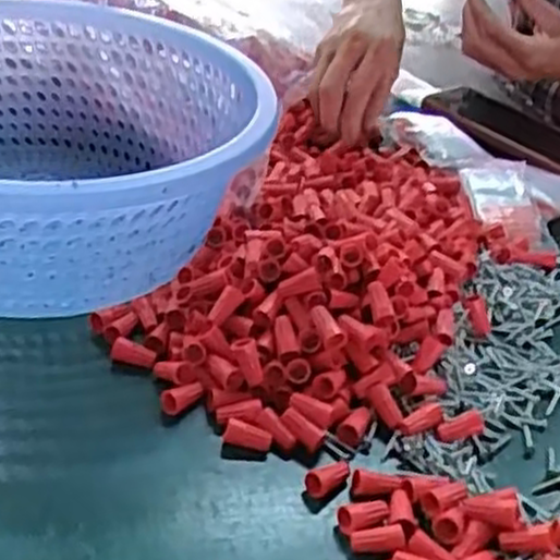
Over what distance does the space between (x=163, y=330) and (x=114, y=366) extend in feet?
0.11

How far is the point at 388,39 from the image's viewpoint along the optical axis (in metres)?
0.68

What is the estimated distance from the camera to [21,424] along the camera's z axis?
1.300ft

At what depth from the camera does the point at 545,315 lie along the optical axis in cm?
53.1

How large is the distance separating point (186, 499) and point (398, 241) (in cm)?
20.5

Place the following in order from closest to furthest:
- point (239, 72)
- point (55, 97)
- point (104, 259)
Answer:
point (104, 259) → point (239, 72) → point (55, 97)

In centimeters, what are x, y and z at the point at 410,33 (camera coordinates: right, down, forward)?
(15.4, -29.4, 102.0)

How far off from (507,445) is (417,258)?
0.393 ft

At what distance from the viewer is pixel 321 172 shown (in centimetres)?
62.3

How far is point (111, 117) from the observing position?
614 millimetres

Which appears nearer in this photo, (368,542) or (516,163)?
(368,542)

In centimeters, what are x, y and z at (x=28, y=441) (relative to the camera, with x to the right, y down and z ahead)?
(-11.5, 7.4, 38.9)

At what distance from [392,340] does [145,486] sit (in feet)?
0.50

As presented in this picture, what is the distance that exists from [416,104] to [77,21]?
33.0cm

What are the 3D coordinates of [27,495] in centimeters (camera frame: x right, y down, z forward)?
(-10.9, 9.2, 36.6)

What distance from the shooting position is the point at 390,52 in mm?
682

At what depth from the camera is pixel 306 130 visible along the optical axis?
68.3 centimetres

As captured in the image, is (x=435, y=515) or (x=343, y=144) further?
(x=343, y=144)

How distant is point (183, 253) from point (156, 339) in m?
0.06

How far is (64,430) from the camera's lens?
1.307ft

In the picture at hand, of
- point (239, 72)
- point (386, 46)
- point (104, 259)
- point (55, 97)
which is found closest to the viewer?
point (104, 259)

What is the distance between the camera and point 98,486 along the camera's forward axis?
374 millimetres

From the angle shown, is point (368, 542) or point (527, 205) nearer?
point (368, 542)
